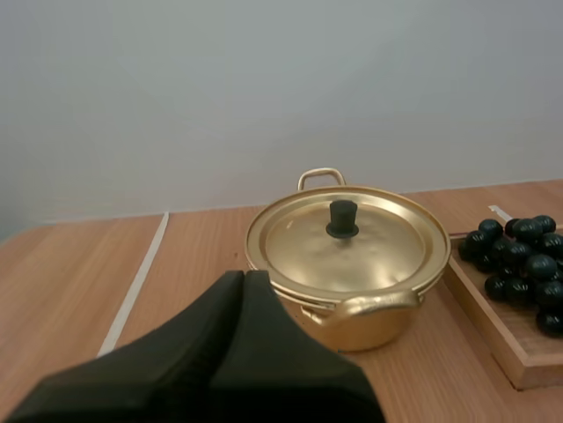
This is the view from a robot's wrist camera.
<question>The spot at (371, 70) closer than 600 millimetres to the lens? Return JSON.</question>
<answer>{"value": true}</answer>
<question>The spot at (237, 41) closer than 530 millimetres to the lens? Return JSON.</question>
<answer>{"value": true}</answer>
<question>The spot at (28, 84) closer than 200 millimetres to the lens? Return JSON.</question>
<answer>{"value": false}</answer>
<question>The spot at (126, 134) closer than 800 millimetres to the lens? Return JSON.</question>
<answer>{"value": true}</answer>
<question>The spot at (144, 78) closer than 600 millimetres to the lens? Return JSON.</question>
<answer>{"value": true}</answer>
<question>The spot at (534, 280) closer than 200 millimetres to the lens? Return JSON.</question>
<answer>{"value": false}</answer>
